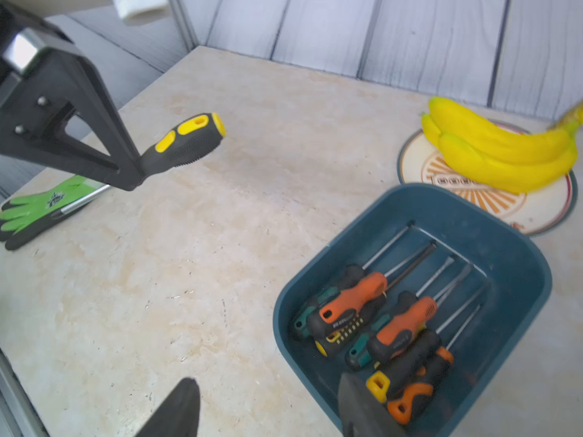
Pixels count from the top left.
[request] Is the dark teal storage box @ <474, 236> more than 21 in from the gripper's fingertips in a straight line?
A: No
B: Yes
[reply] A
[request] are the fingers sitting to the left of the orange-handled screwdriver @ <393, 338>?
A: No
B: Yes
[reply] B
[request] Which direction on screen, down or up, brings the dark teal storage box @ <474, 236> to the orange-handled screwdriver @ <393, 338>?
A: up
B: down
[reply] B
